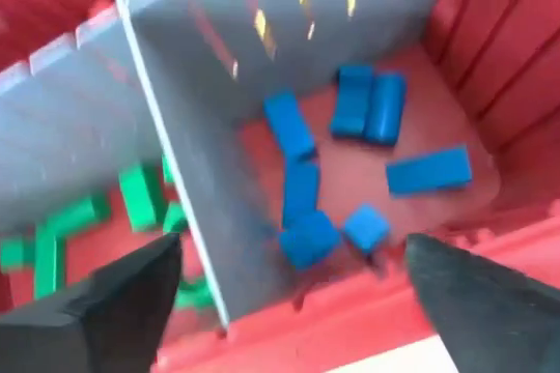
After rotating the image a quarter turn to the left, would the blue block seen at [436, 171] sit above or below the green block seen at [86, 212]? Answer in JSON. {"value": "above"}
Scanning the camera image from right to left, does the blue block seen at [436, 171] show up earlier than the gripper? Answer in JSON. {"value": "yes"}
